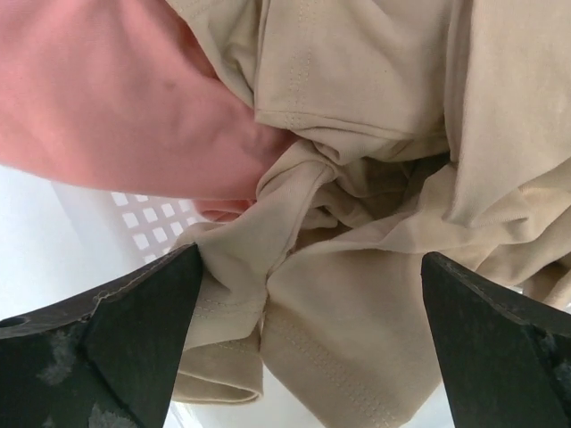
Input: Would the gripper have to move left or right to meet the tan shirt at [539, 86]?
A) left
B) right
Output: B) right
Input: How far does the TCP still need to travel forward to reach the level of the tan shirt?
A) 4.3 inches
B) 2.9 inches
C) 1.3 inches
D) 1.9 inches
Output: C) 1.3 inches
